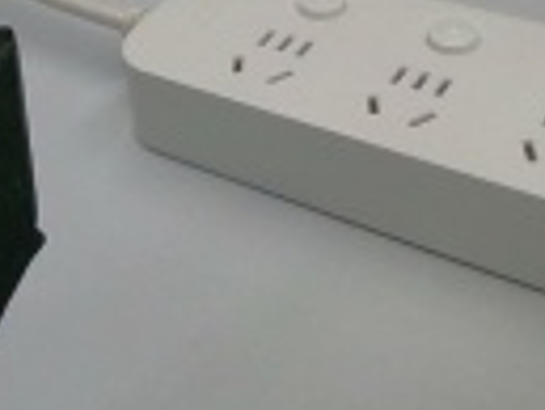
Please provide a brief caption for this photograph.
Power strip on a pale surface
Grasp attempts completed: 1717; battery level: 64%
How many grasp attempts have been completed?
1717 grasp attempts
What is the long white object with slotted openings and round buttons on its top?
It is a power strip.
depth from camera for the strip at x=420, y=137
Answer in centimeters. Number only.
23.1
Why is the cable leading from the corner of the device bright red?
The cable is not bright red; it is a pale cream or off-white colour.
